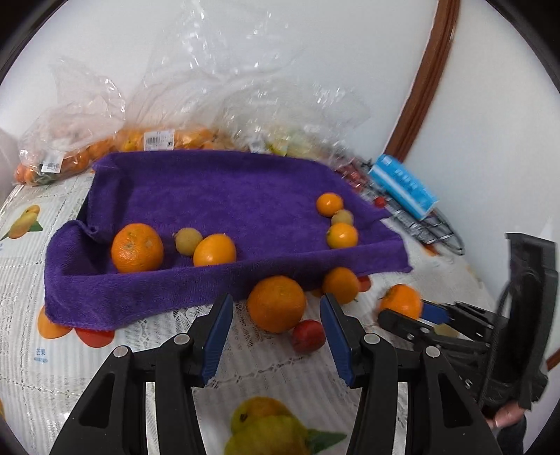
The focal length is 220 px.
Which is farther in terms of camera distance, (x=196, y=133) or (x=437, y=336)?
(x=196, y=133)

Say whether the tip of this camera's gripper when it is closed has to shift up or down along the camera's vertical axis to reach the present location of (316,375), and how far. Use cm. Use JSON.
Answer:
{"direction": "down", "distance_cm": 5.9}

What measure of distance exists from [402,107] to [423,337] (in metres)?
0.690

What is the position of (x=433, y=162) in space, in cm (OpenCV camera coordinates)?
(47.1, -23.8, 48.2)

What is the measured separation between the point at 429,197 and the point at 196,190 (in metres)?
0.412

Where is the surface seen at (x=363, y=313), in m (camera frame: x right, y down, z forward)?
(0.082, 0.066, 0.183)

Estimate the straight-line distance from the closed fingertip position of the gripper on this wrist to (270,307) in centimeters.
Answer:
0.8

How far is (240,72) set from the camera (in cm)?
22.1

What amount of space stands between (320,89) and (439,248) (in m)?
0.357

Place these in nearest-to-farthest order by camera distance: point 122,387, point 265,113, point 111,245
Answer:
point 122,387, point 111,245, point 265,113

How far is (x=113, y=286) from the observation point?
0.099m

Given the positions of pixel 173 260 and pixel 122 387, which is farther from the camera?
pixel 173 260

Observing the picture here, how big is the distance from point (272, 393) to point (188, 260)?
0.121 meters

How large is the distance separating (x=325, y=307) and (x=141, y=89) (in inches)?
10.72

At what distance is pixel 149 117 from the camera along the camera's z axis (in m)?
0.240

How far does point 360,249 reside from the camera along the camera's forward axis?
19.2 centimetres

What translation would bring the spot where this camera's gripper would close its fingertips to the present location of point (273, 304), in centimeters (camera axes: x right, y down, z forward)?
(-0.1, 0.5, 0.4)

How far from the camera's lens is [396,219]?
0.360 metres

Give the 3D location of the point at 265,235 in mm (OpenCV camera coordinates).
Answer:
(-10, -8, 219)

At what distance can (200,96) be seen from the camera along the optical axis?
24.3 cm

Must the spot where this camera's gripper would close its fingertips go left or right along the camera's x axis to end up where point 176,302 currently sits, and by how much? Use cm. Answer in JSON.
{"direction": "left", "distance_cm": 6.6}

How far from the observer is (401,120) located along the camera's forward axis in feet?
1.683

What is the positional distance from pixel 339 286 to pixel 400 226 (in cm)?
25.9

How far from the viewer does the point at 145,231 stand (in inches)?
5.37

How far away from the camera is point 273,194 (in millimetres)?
287

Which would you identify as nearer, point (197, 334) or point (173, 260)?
point (197, 334)

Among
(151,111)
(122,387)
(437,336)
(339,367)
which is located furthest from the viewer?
(151,111)
